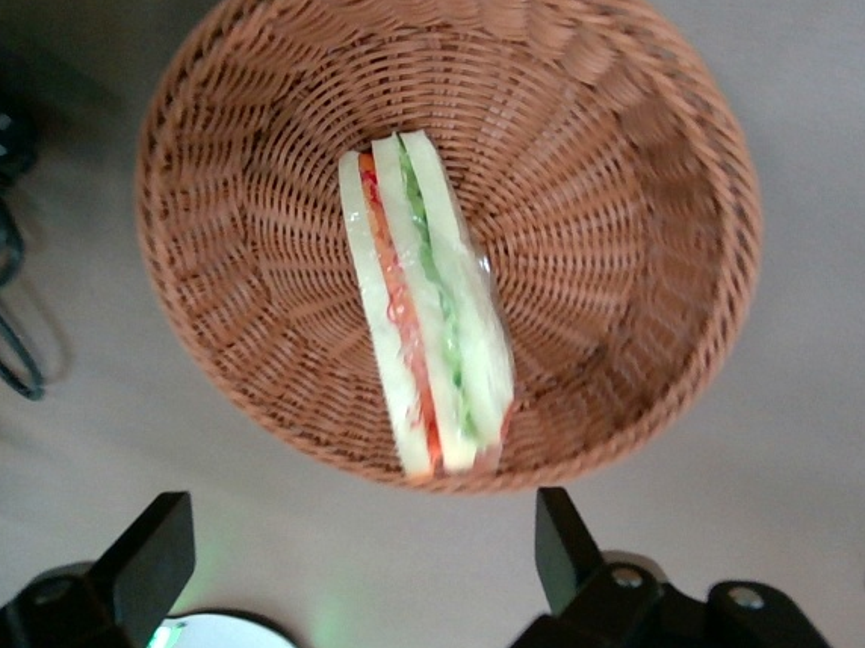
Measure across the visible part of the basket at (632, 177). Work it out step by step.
Actual size ≈ 28.3 cm
Edges: (139, 215), (759, 215)
Apparent size = 759 − 139 = 620 px
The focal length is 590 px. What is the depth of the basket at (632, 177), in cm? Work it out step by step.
Distance = focal length × actual size / apparent size = 590 × 28.3 / 620 = 26.9 cm
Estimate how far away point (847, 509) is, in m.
0.40
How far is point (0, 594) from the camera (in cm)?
61.7
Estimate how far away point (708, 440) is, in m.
0.38
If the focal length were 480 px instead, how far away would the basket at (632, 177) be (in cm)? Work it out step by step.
Distance = focal length × actual size / apparent size = 480 × 28.3 / 620 = 21.9 cm
